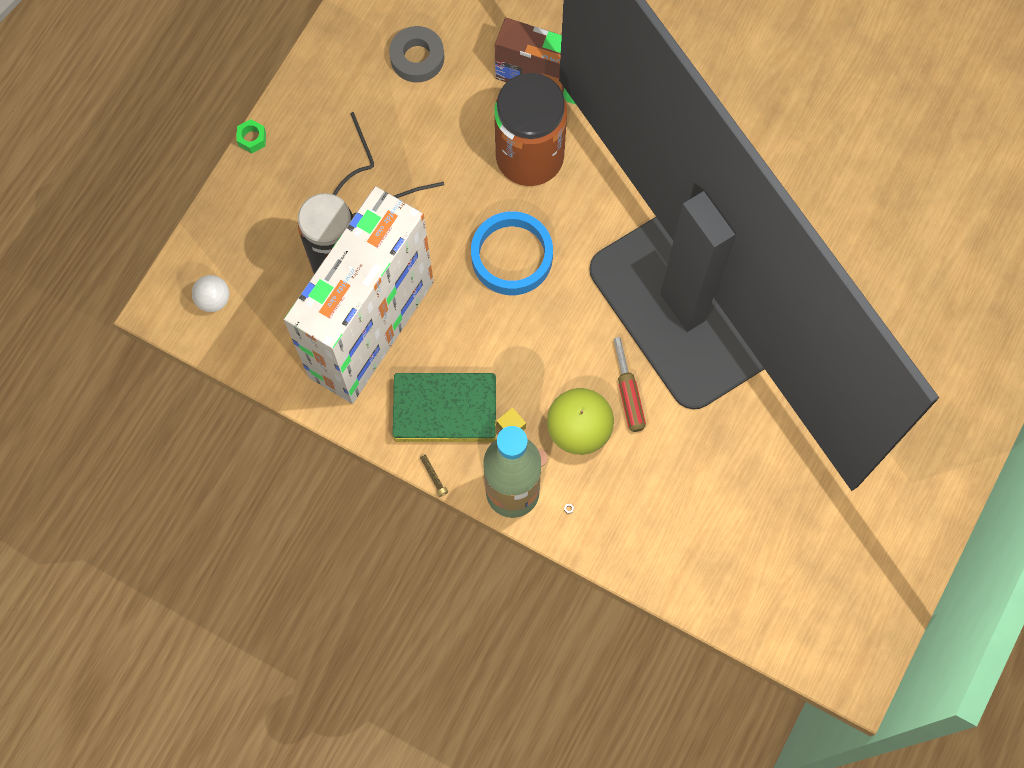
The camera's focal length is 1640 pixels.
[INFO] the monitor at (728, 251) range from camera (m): 1.66
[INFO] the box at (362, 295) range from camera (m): 1.67
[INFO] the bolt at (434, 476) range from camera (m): 1.83
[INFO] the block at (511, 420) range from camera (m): 1.83
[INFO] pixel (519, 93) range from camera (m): 1.81
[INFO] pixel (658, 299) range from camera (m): 1.88
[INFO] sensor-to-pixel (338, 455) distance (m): 2.61
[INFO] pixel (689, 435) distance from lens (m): 1.85
